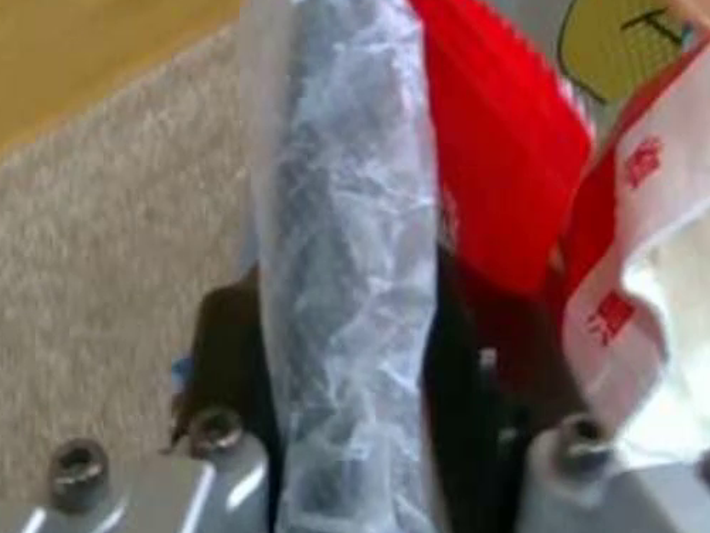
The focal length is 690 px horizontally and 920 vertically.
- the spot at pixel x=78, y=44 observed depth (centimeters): 38.3
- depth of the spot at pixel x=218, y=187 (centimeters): 40.6
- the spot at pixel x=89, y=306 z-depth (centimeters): 36.4
